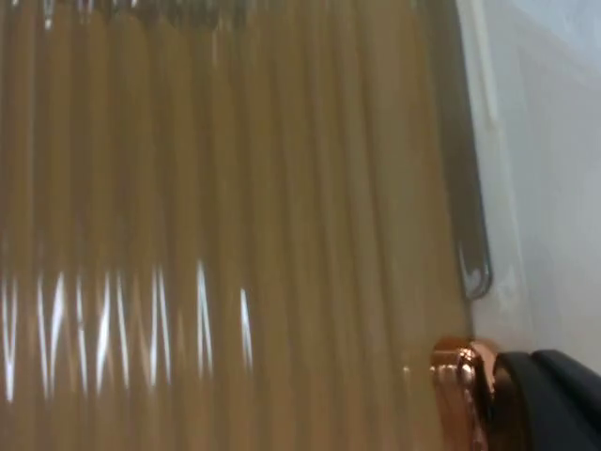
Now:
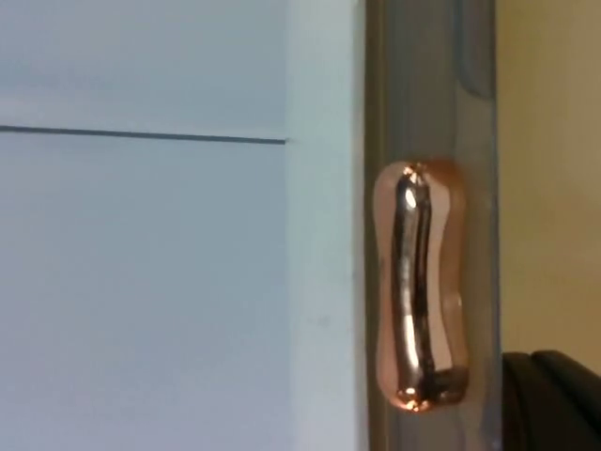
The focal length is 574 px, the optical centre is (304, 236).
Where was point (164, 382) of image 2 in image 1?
out of view
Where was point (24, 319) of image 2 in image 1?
out of view
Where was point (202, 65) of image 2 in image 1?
out of view
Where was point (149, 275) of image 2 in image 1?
out of view
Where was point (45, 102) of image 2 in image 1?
out of view
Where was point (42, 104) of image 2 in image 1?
out of view
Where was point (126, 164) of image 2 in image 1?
out of view
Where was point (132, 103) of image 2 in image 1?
out of view
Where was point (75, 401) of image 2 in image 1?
out of view
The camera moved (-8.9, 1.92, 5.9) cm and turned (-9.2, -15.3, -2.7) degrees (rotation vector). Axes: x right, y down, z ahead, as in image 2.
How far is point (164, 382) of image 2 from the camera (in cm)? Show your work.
Same point in image 1: out of view, so can't triangulate
Depth by eye ≈ 38.9 cm
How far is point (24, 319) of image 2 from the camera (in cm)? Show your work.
Same point in image 1: out of view, so can't triangulate
Depth by eye ≈ 33.6 cm
